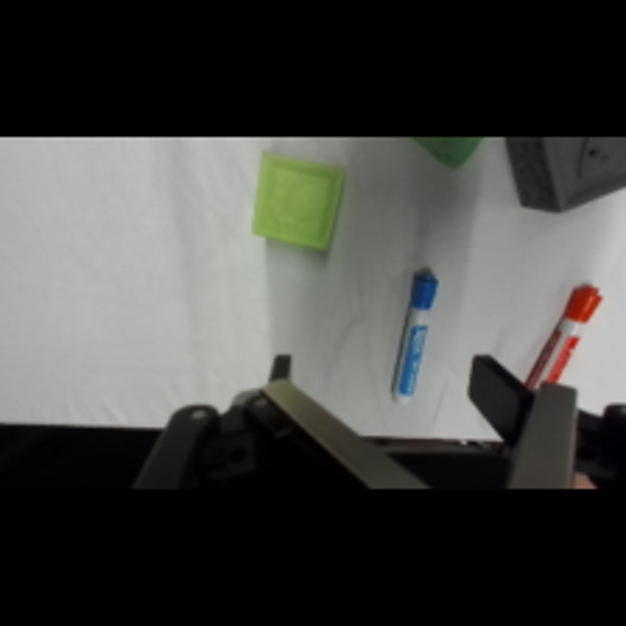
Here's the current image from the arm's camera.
Query: Where in the image do you see the red pen, and how far from the camera (in centimeters)?
Result: (563, 336), 28.9 cm
Query: How far would I have to move to get from the point at (160, 157) to the point at (115, 202) in a straight line?
Result: They're about 5.7 cm apart.
Query: Give a pixel on a blue pen, and its distance along the optical axis in centimeters.
Result: (415, 333), 29.8 cm
